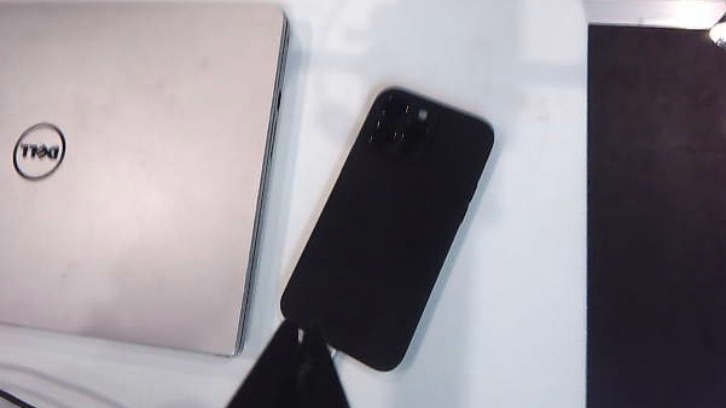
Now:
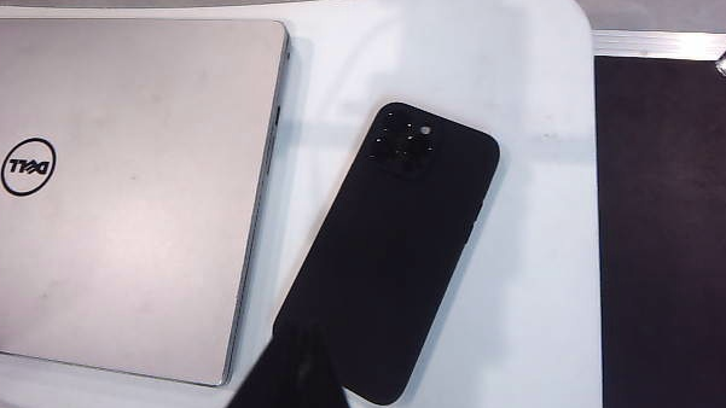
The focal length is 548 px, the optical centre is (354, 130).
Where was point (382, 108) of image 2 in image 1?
[381, 91]
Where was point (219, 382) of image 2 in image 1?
[232, 352]
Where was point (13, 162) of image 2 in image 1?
[24, 146]
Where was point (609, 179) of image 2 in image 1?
[601, 147]
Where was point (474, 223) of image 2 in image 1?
[469, 203]
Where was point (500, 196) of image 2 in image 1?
[494, 177]
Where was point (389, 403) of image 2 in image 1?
[390, 369]
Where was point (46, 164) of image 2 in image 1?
[56, 150]
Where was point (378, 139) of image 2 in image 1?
[378, 122]
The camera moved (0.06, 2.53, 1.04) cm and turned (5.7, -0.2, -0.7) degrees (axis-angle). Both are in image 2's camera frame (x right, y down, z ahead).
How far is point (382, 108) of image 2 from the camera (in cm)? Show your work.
Same point in image 1: (381, 91)
Lens distortion: small
With the camera's turn undone = (381, 91) rotated by (-5.7, 0.2, 0.7) degrees = (383, 146)
Parallax in y = 146 − 108 = 38 px
Pixels from centre = 146 − 130 = 16 px
Depth = (focal length × move down − pixels from centre × move ahead) / parallax = (548 × 2.53 − 16 × 1.04) / 38 = (1386.44 − 16.64) / 38 = 1369.8 / 38 = 36.0 cm
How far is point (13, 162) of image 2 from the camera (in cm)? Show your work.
Same point in image 1: (24, 146)
Lens distortion: small
With the camera's turn undone = (24, 146) rotated by (-5.7, 0.2, 0.7) degrees = (24, 197)
Parallax in y = 197 − 162 = 35 px
Pixels from centre = 197 − 130 = 67 px
Depth = (focal length × move down − pixels from centre × move ahead) / parallax = (548 × 2.53 − 67 × 1.04) / 35 = (1386.44 − 69.68) / 35 = 1316.76 / 35 = 37.6 cm
